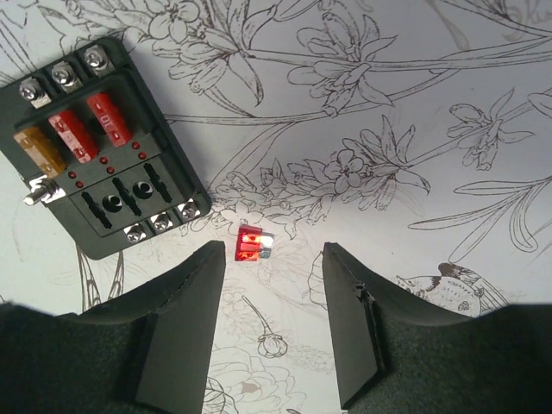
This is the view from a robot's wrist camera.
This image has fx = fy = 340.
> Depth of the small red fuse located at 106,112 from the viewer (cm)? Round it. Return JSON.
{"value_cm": 12}
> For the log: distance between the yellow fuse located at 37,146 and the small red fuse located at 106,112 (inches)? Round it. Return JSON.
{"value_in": 1}
